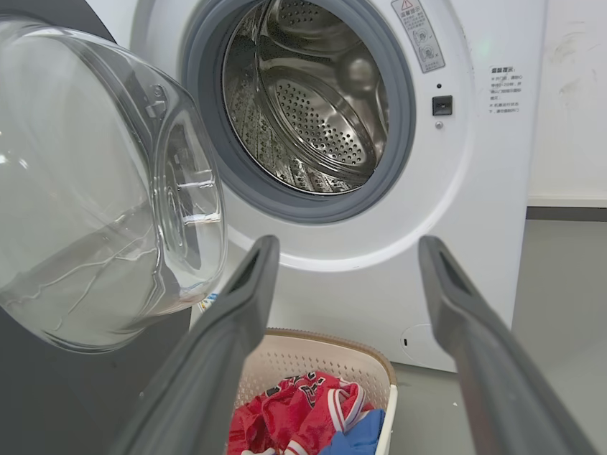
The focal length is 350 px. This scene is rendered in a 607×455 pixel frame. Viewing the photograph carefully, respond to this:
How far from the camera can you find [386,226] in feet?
1.666

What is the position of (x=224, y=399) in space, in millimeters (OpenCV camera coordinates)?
(-16, 35, 74)

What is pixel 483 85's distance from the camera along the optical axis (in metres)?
0.348

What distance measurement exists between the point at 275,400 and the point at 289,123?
64.7 centimetres

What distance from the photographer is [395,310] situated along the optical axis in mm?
567

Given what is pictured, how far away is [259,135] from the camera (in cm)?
87.2

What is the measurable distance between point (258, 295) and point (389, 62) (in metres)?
0.382

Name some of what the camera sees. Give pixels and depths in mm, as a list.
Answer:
- red shirt (302,408): 530 mm
- warning sticker (417,33): 369 mm

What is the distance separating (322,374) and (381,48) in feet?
1.604

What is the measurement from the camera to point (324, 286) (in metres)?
0.601

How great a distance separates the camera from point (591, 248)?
818 mm

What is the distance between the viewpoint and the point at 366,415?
0.499 metres

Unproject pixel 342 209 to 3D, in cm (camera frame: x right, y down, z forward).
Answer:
(5.7, -2.8, 52.6)

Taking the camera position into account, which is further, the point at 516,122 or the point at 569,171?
the point at 569,171

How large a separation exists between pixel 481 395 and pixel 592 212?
1126 mm

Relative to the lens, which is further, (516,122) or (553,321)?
(553,321)

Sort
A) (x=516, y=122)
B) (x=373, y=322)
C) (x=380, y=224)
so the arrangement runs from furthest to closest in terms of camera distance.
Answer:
(x=373, y=322)
(x=380, y=224)
(x=516, y=122)

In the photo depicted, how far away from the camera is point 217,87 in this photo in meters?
0.567
